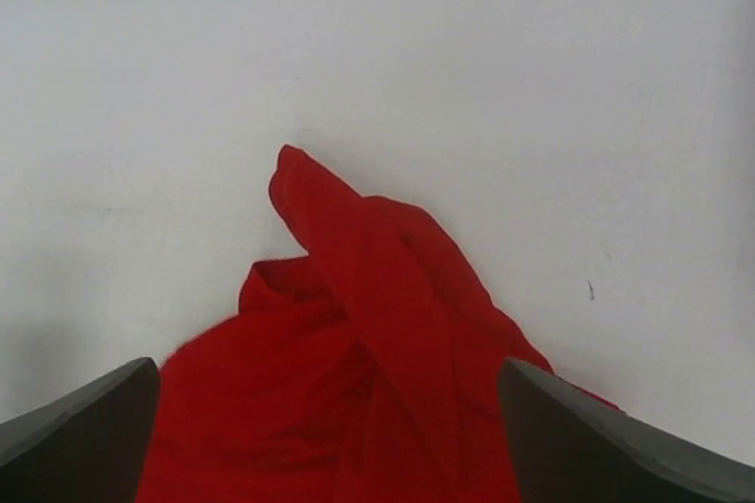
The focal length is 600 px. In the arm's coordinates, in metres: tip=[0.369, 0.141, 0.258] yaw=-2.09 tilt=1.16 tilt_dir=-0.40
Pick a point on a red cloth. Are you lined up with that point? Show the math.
Red cloth: pixel (328, 447)
Spot straight below the gripper: (428, 424)
Offset right in the picture ≈ -0.066 m
Offset up in the picture ≈ -0.013 m
Picture right, in the arm's axes = (cos(yaw), sin(yaw)) = (cos(-2.09), sin(-2.09)) = (-0.496, -0.868)
Picture up, in the arm's axes = (-sin(yaw), cos(yaw)) = (0.868, -0.496)
Move = offset right * picture right + offset up * picture up = -0.066 * (-0.496, -0.868) + (-0.013) * (0.868, -0.496) = (0.021, 0.064) m
Goal = tip + move = (0.369, 0.141) + (0.021, 0.064) = (0.390, 0.205) m
Distance to move = sqrt(0.021^2 + 0.064^2) = 0.067 m
Lined up (within 0.02 m)? 0.067 >= 0.02, so no
